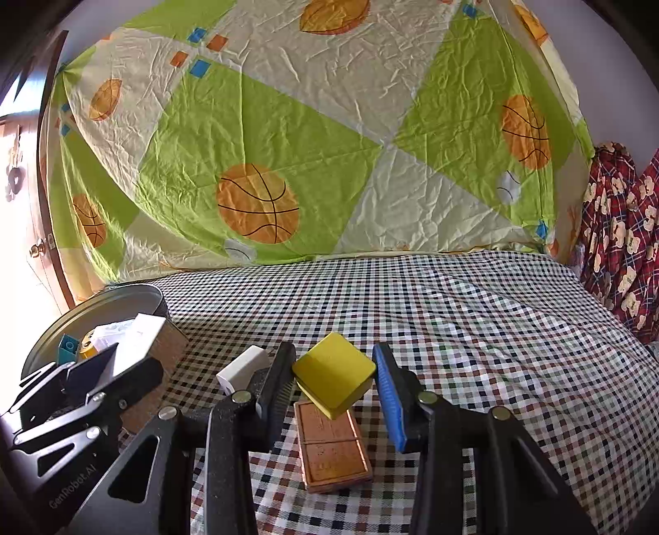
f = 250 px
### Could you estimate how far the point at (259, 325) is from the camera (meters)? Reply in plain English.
It's 0.316 meters away.

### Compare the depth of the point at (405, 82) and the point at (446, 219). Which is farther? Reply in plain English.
Farther: the point at (446, 219)

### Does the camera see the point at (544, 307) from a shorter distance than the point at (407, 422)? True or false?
false

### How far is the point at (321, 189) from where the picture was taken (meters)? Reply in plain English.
Looks like 0.418 meters.

